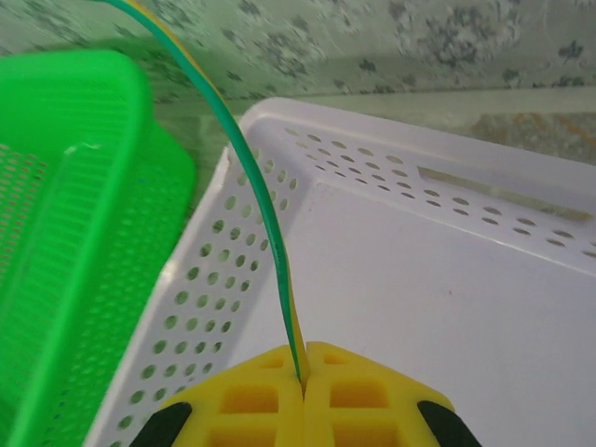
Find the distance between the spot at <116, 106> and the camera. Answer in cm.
28.4 cm.
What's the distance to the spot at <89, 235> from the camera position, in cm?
20.1 cm.
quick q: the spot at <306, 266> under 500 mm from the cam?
Yes.
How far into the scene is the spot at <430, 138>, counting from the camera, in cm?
14.5 cm.
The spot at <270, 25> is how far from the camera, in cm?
23.0 cm.
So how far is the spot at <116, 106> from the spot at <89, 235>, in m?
0.132 m.
